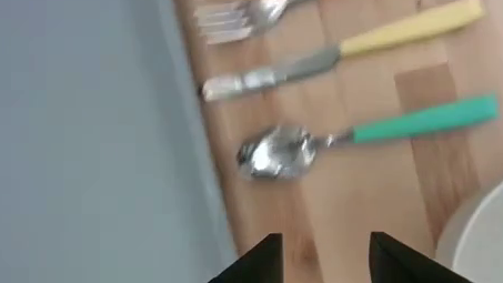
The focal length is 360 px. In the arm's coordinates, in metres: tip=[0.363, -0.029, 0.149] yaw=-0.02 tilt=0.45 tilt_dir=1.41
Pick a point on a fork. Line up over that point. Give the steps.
Fork: pixel (232, 21)
Going straight down, the gripper lands at: (298, 234)
Offset right in the picture ≈ -0.049 m
Offset up in the picture ≈ 0.154 m
Picture right, in the arm's axes = (cos(yaw), sin(yaw)) = (cos(-0.02), sin(-0.02)) = (1.000, -0.020)
Picture up, in the arm's axes = (-sin(yaw), cos(yaw)) = (0.020, 1.000)
Move = offset right × picture right + offset up × picture up = -0.049 × (1.000, -0.020) + 0.154 × (0.020, 1.000) = (-0.046, 0.155) m
Target = tip + move = (0.363, -0.029) + (-0.046, 0.155) = (0.317, 0.126) m
Distance to move = √((-0.046)² + 0.155²) = 0.162 m
Lined up already (within 0.02 m)? 0.162 ≥ 0.02, so no
